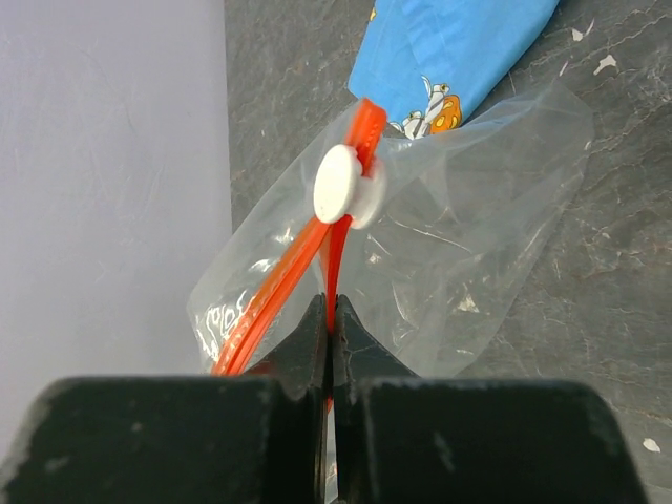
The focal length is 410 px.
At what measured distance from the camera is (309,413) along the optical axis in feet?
0.15

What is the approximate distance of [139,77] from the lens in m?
0.69

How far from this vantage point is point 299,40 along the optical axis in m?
0.48

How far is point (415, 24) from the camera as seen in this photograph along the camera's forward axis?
1.041 ft

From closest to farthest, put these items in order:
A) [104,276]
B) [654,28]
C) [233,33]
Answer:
[654,28]
[233,33]
[104,276]

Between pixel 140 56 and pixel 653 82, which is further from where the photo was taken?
pixel 140 56

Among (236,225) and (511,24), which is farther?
(236,225)

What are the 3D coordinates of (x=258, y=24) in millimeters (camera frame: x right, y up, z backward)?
(-108, 321, -572)

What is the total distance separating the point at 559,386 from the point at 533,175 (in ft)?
0.79

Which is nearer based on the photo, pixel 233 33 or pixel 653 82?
pixel 653 82

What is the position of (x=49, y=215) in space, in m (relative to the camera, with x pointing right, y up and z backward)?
(-0.454, 0.060, -0.644)

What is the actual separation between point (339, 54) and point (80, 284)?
56.4 cm

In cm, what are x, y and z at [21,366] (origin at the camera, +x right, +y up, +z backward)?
(-49.7, -18.0, -64.1)

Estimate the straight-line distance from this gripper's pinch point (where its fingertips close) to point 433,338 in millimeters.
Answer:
166

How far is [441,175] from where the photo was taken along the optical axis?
0.862 ft

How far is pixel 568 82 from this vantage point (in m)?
0.23

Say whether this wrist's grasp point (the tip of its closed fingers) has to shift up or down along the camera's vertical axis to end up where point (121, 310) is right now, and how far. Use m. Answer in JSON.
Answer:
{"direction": "down", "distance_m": 0.083}

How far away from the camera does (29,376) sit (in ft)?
2.13

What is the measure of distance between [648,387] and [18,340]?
31.04 inches

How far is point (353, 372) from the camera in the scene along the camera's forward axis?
0.08 meters

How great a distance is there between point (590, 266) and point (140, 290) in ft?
2.31

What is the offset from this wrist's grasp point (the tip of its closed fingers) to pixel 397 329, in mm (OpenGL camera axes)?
(46, -37, -143)

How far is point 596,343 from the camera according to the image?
231 mm

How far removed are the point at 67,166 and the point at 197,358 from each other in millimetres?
409

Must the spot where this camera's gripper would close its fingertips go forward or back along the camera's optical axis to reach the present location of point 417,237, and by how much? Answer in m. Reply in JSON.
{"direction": "forward", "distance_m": 0.127}

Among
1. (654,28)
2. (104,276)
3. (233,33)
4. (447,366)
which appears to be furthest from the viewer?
(104,276)

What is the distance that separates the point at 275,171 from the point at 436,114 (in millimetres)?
307
